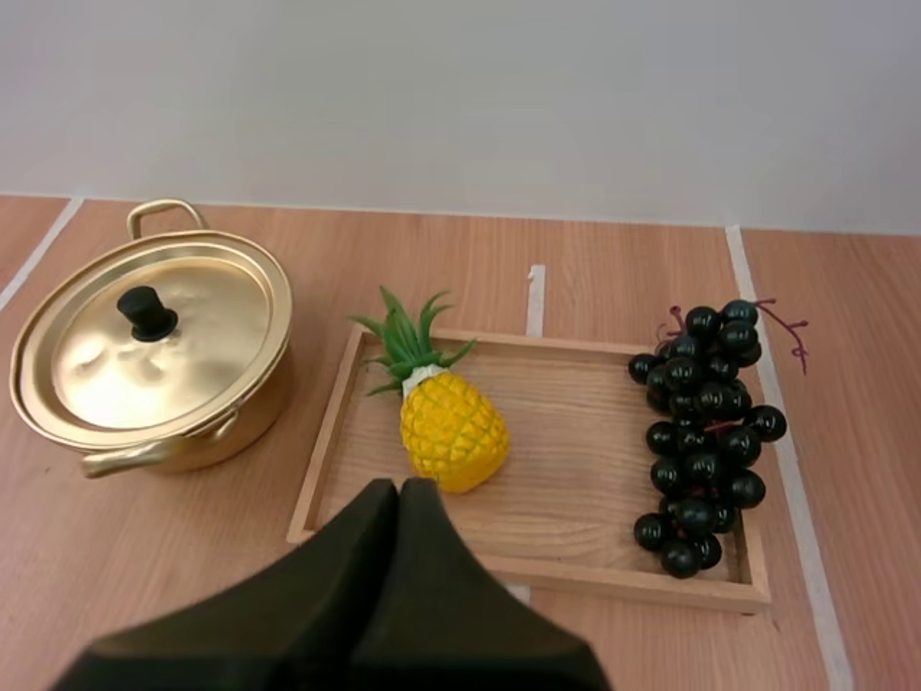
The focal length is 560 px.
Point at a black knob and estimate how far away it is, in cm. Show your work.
Pixel: (151, 320)
Opposite edges: (127, 291), (163, 336)
Apparent size = √((163 - 127)² + (336 - 291)²) = 58 px
Real size ≈ 3.2 cm
Distance from the camera = focal length × real size / apparent size = 560 × 3.2 / 58 = 30.9 cm
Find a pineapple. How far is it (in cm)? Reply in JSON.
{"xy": [452, 431], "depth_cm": 30.4}
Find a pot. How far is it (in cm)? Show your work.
Pixel: (151, 363)
Opposite edges: (73, 449), (267, 251)
Apparent size = √((267 - 73)² + (449 - 251)²) = 277 px
Real size ≈ 16.4 cm
Distance from the camera = focal length × real size / apparent size = 560 × 16.4 / 277 = 33.2 cm
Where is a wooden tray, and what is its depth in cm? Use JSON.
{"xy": [549, 524], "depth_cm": 32.9}
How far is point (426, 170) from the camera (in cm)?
46.9
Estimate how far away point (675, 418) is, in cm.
33.7
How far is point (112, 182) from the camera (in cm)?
52.1
